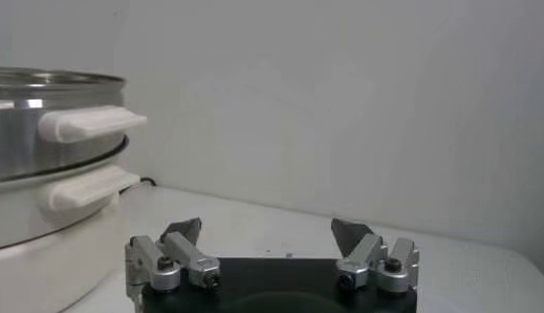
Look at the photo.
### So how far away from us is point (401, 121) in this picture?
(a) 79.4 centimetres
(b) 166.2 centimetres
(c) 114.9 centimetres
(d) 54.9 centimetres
d

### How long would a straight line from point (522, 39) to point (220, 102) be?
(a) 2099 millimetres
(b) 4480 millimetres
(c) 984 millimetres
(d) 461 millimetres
d

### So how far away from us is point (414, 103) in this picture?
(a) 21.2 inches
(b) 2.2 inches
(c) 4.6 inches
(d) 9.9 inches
a

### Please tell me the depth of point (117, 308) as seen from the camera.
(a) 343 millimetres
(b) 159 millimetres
a

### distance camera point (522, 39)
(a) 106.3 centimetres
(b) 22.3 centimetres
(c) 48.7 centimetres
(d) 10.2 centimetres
c

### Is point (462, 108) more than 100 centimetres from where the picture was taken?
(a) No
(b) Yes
a

